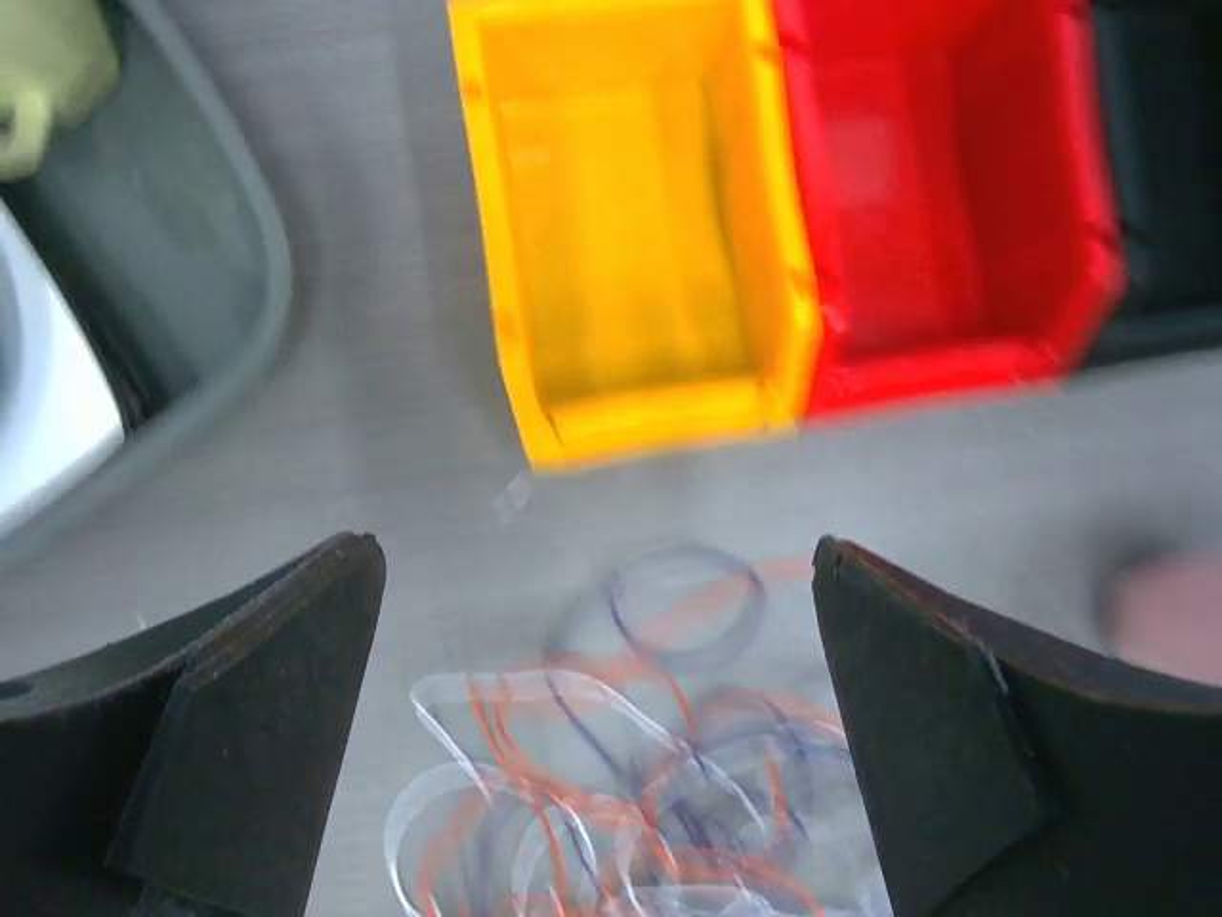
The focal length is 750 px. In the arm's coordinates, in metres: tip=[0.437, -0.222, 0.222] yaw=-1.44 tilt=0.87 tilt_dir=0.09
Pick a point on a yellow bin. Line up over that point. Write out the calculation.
Yellow bin: at (652, 277)
Where the gripper would land: (582, 496)
Offset right in the picture ~ 0.034 m
Offset up in the picture ~ 0.103 m
Picture right, in the arm's axes = (cos(yaw), sin(yaw)) = (cos(-1.44), sin(-1.44)) = (0.130, -0.991)
Picture up, in the arm's axes = (-sin(yaw), cos(yaw)) = (0.991, 0.130)
Move = offset right * picture right + offset up * picture up = 0.034 * (0.130, -0.991) + 0.103 * (0.991, 0.130) = (0.106, -0.020) m
New position = tip + move = (0.437, -0.222) + (0.106, -0.020) = (0.543, -0.242) m
Distance to move = sqrt(0.106**2 + (-0.020)**2) = 0.108 m
Lined up to begin with (within 0.02 m)? 0.108 >= 0.02, so no
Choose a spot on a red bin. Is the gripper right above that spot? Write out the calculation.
Red bin: at (965, 239)
Where the gripper would land: (582, 496)
Offset right in the picture ~ 0.187 m
Offset up in the picture ~ 0.124 m
Picture right, in the arm's axes = (cos(yaw), sin(yaw)) = (cos(-1.44), sin(-1.44)) = (0.130, -0.991)
Picture up, in the arm's axes = (-sin(yaw), cos(yaw)) = (0.991, 0.130)
Move = offset right * picture right + offset up * picture up = 0.187 * (0.130, -0.991) + 0.124 * (0.991, 0.130) = (0.147, -0.169) m
New position = tip + move = (0.437, -0.222) + (0.147, -0.169) = (0.584, -0.391) m
Distance to move = sqrt(0.147**2 + (-0.169)**2) = 0.224 m
Lined up (within 0.02 m)? 0.224 >= 0.02, so no
